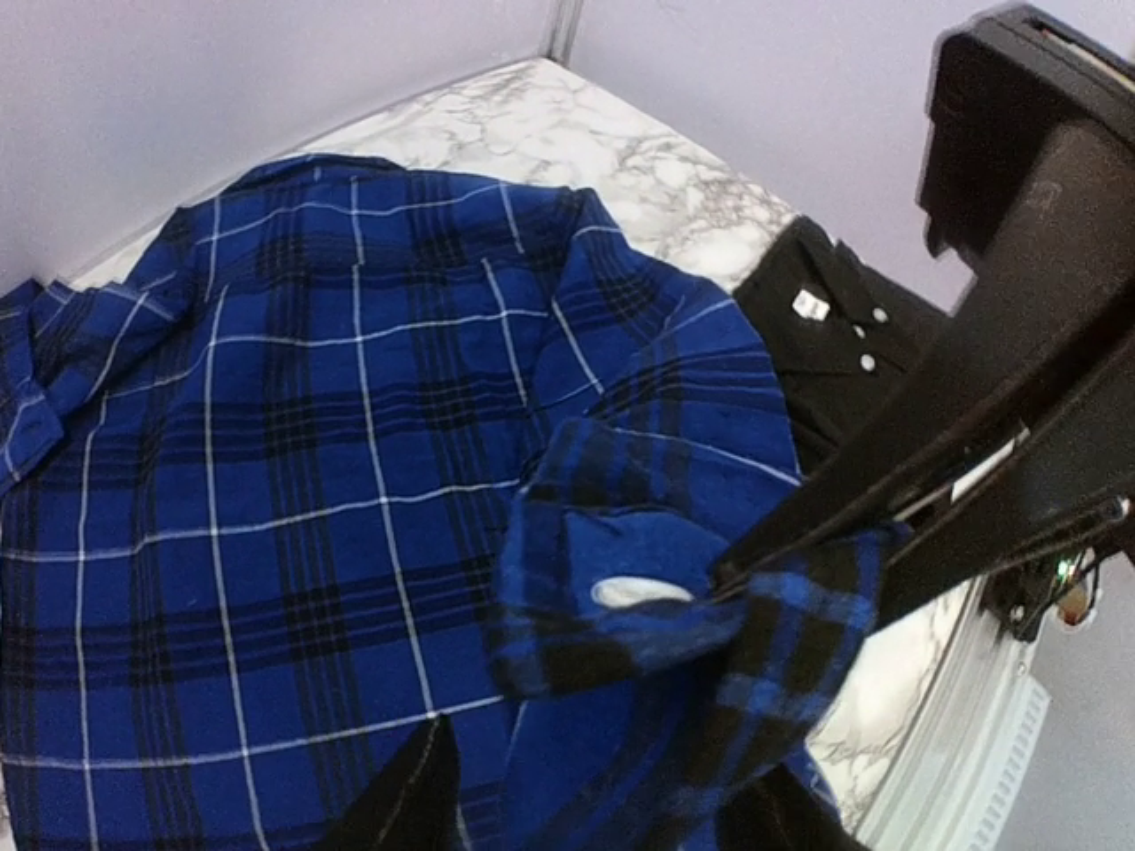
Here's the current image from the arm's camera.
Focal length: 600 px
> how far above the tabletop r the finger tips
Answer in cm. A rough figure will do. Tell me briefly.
The drop is 23cm.
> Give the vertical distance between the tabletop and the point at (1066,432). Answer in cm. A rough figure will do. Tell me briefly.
It's 30cm up.
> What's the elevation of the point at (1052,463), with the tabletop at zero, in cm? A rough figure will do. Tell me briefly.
It's 30cm up.
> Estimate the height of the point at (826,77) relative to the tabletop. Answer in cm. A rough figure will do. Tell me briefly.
Its height is 13cm.
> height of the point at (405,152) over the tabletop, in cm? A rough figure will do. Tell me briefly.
It's 0cm up.
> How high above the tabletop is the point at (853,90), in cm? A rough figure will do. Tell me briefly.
It's 13cm up.
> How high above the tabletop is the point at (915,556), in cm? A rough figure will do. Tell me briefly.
Its height is 29cm.
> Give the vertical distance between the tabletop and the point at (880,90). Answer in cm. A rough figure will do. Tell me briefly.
It's 15cm up.
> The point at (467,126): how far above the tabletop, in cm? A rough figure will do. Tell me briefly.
It's 0cm up.
